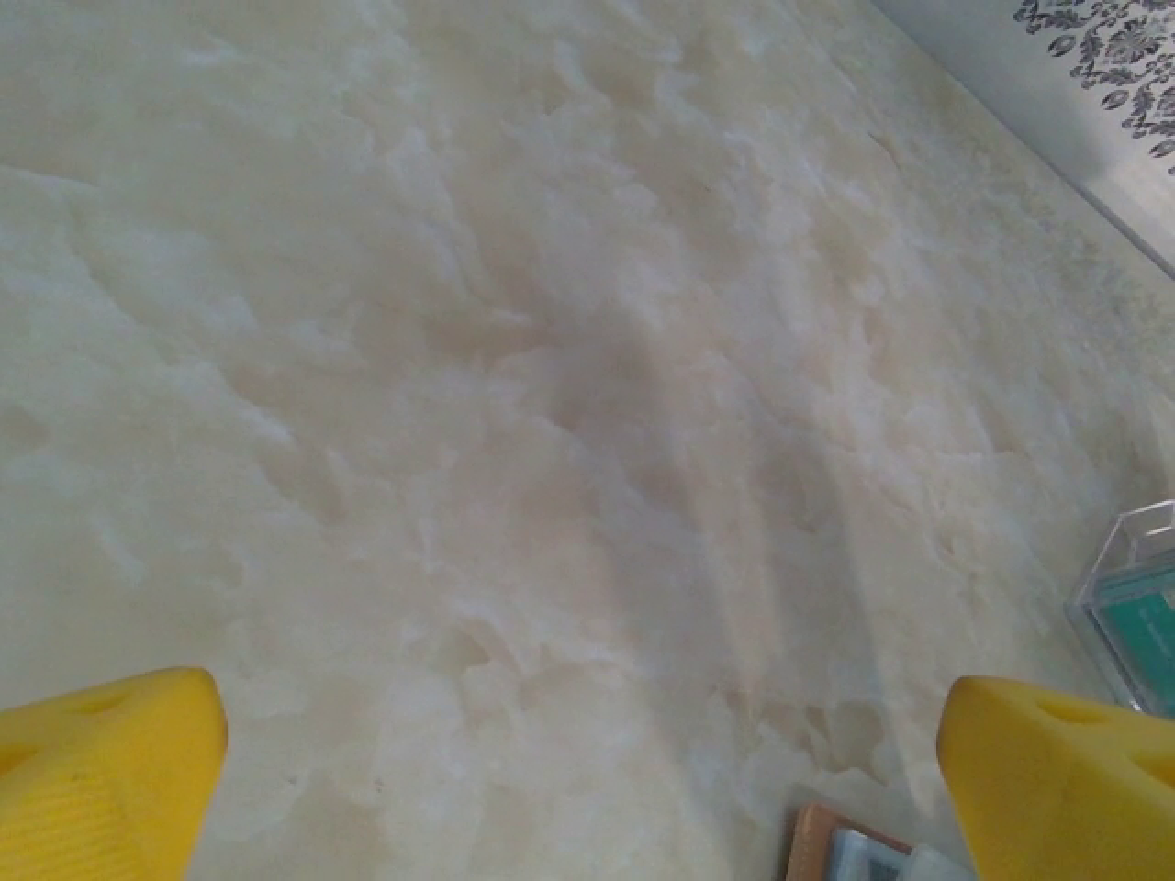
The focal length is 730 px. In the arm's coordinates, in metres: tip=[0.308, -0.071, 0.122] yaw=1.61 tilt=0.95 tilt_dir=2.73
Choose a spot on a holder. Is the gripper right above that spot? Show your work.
Holder: at (828, 848)
Spot straight below the gripper: (351, 714)
Offset right in the image ≈ 0.160 m
Offset up in the image ≈ -0.040 m
Image right, in the arm's axes = (cos(yaw), sin(yaw)) = (cos(1.61), sin(1.61)) = (-0.039, 0.999)
Image up, in the arm's axes = (-sin(yaw), cos(yaw)) = (-0.999, -0.039)
Move = offset right × image right + offset up × image up = 0.160 × (-0.039, 0.999) + (-0.040) × (-0.999, -0.039) = (0.034, 0.161) m
New position = tip + move = (0.308, -0.071) + (0.034, 0.161) = (0.342, 0.090) m
Length of the move = √(0.034² + 0.161²) = 0.165 m
Lined up (within 0.02 m)? 0.165 ≥ 0.02, so no
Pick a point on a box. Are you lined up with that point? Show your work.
Box: at (1120, 549)
Spot straight below the gripper: (351, 714)
Offset right in the image ≈ 0.406 m
Offset up in the image ≈ 0.089 m
Image right, in the arm's axes = (cos(yaw), sin(yaw)) = (cos(1.61), sin(1.61)) = (-0.039, 0.999)
Image up, in the arm's axes = (-sin(yaw), cos(yaw)) = (-0.999, -0.039)
Move = offset right × image right + offset up × image up = 0.406 × (-0.039, 0.999) + 0.089 × (-0.999, -0.039) = (-0.105, 0.402) m
New position = tip + move = (0.308, -0.071) + (-0.105, 0.402) = (0.203, 0.331) m
Length of the move = √((-0.105)² + 0.402²) = 0.415 m
Lined up (within 0.02 m)? 0.415 ≥ 0.02, so no
